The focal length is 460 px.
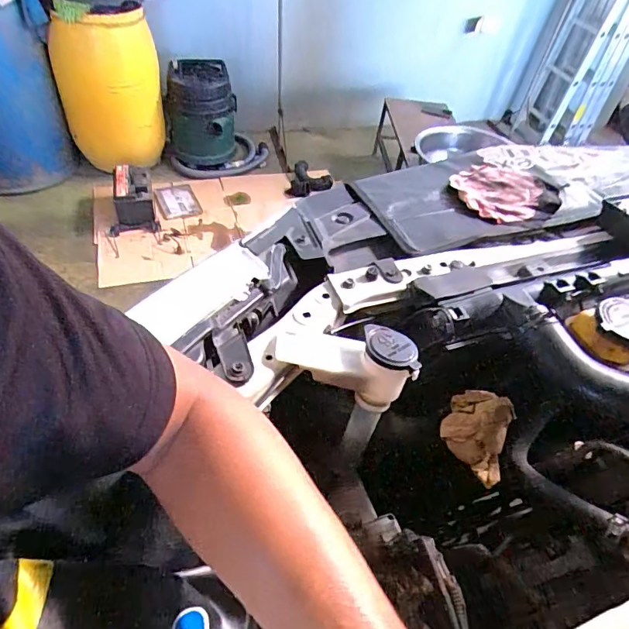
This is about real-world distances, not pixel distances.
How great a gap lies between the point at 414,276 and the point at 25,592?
18.81 inches

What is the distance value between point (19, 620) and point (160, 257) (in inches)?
89.16

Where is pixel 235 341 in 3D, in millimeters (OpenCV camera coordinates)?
(-80, 27, 462)

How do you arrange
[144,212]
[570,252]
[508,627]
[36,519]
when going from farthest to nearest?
[144,212] → [570,252] → [508,627] → [36,519]

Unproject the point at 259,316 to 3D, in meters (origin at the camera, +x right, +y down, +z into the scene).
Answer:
(-0.066, 0.002, 0.544)

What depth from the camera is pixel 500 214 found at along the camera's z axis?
2.229ft

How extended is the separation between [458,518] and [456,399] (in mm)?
157

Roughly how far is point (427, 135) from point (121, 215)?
1.691 meters

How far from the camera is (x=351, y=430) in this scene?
0.528 meters

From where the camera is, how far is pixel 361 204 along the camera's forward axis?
0.711 metres

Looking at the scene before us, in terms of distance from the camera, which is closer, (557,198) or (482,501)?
(482,501)

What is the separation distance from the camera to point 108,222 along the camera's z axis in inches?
100.88

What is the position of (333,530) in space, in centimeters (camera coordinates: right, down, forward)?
(1.1, 12.7, 26.9)

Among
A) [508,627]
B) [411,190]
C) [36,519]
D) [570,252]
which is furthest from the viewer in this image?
[411,190]

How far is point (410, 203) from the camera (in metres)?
0.707

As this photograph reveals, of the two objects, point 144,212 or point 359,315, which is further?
point 144,212

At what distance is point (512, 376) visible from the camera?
1.747ft

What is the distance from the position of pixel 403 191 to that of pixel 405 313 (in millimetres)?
271

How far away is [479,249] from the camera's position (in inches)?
24.30

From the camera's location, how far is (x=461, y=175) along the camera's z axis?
0.756 m

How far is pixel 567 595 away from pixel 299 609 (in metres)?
0.409

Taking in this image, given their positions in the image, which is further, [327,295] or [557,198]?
[557,198]

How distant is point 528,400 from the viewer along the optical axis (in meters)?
0.532
